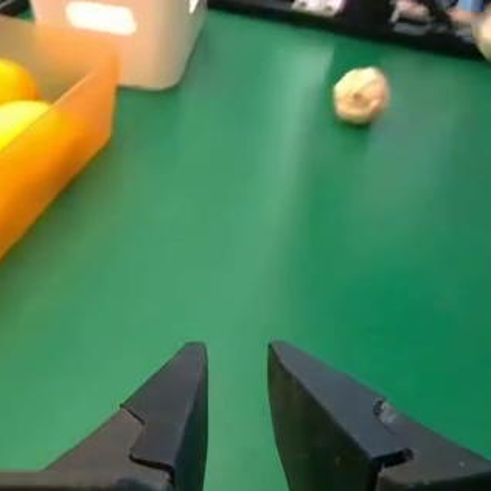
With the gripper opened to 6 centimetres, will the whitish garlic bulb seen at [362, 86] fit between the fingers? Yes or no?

Yes.

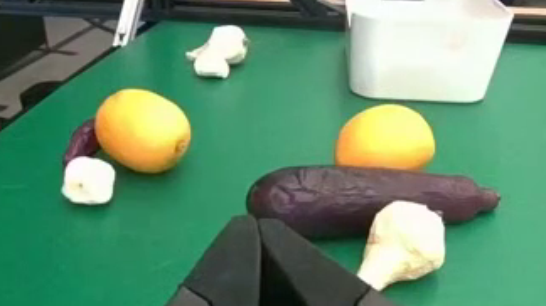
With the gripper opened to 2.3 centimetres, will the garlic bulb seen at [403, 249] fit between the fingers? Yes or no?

No.

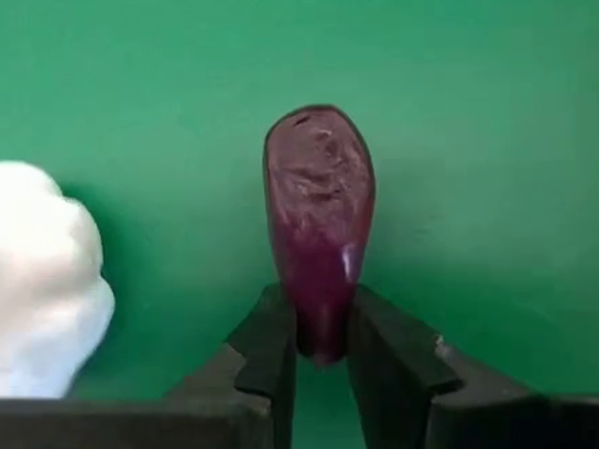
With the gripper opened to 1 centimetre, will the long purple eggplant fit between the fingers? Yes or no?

No.

